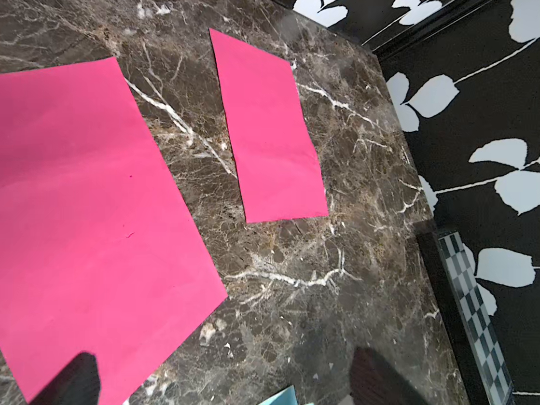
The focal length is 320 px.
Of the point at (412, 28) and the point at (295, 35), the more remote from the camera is the point at (412, 28).
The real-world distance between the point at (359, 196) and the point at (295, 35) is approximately 25.2 centimetres.
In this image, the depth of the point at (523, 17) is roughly 68.9 centimetres.
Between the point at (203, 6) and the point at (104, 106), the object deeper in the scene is the point at (203, 6).
